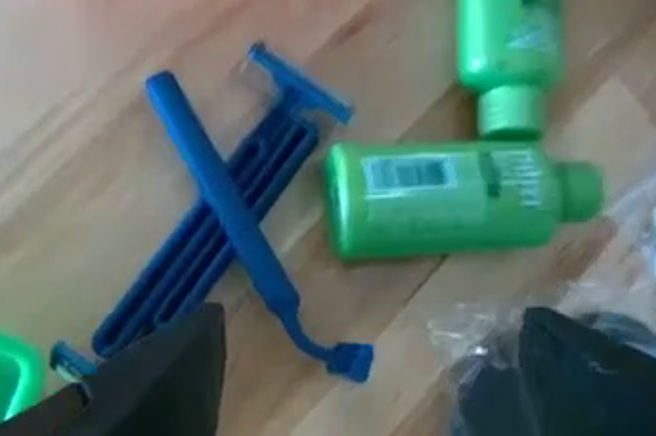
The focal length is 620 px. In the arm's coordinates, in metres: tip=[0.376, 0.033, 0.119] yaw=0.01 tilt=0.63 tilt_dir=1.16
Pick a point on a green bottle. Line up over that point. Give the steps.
Green bottle: pixel (433, 197)
Going straight down, the gripper lands at: (259, 357)
Error right in the image ≈ 0.048 m
Error up in the image ≈ 0.050 m
Image right, in the arm's axes = (cos(yaw), sin(yaw)) = (cos(0.01), sin(0.01)) = (1.000, 0.010)
Image up, in the arm's axes = (-sin(yaw), cos(yaw)) = (-0.010, 1.000)
Move = error right · image right + error up · image up = 0.048 · (1.000, 0.010) + 0.050 · (-0.010, 1.000) = (0.048, 0.050) m
New position = tip + move = (0.376, 0.033) + (0.048, 0.050) = (0.424, 0.083) m
Length of the move = √(0.048² + 0.050²) = 0.069 m
Lined up to begin with (within 0.02 m)? 0.069 ≥ 0.02, so no
